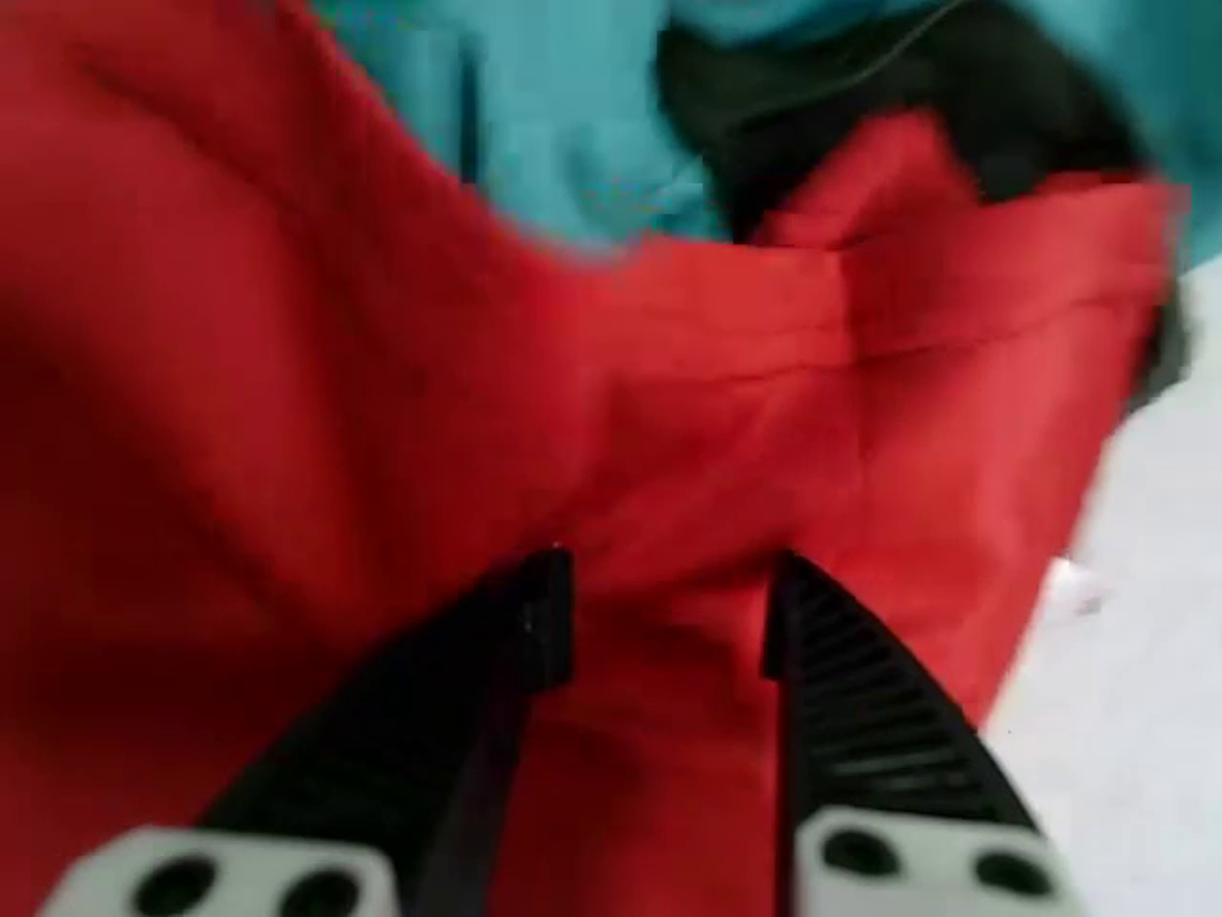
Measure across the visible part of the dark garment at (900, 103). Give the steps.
True size ≈ 6.6 cm
Endpoints: (682, 136), (1089, 76)
Apparent size = √((1089 - 682)² + (136 - 76)²) = 411 px
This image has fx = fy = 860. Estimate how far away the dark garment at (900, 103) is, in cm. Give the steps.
Depth = focal length × true size / apparent size = 860 × 6.6 / 411 = 13.8 cm
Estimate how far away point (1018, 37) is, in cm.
13.8
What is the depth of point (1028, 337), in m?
0.135
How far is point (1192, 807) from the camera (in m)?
0.168
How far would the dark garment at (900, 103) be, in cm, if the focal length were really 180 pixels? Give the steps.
Depth = focal length × true size / apparent size = 180 × 6.6 / 411 = 2.9 cm
